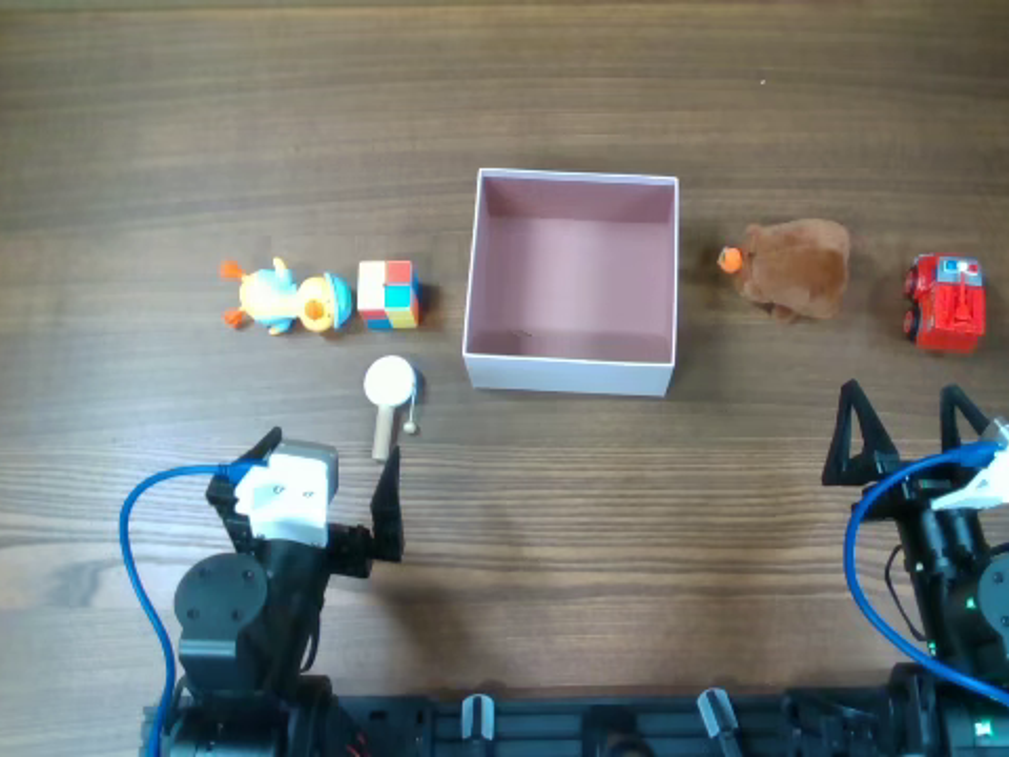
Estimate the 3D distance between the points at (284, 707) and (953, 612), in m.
0.444
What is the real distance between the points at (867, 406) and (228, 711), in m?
0.493
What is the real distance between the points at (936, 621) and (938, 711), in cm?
6.1
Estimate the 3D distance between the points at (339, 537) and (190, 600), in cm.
12.6
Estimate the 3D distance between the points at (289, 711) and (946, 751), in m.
0.435
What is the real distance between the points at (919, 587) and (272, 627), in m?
0.445
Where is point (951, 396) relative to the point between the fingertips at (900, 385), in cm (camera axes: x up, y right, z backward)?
-0.8, 4.5, -1.4
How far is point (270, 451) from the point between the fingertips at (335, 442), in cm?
5.2
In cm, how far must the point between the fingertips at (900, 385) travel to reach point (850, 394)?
5.4
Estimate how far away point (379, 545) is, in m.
0.738
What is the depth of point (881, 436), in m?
0.685
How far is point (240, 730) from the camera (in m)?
0.608
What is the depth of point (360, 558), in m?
0.713
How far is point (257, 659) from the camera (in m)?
0.607
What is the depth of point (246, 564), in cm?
60.2
